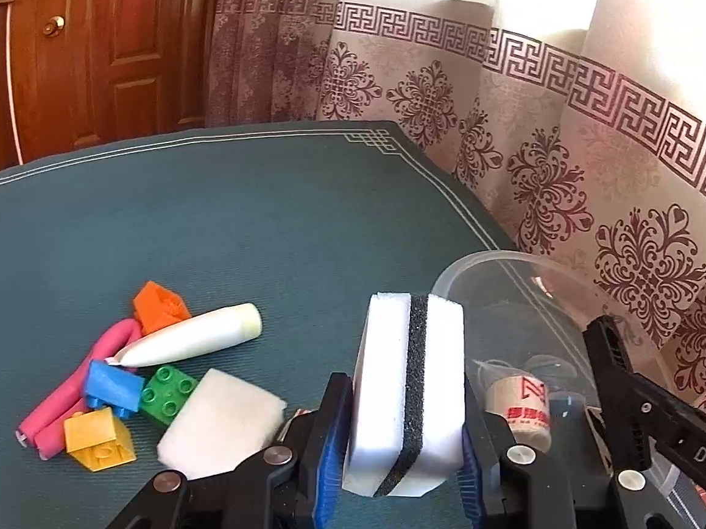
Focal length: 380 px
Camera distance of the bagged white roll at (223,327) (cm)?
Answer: about 20.5 centimeters
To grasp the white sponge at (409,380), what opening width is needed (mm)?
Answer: about 28 millimeters
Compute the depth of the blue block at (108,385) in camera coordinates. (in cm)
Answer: about 14.0 centimeters
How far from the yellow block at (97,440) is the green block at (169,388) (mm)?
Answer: about 53 millimeters
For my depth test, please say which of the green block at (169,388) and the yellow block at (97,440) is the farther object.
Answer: the green block
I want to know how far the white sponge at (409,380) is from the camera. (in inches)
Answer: about 3.6 inches
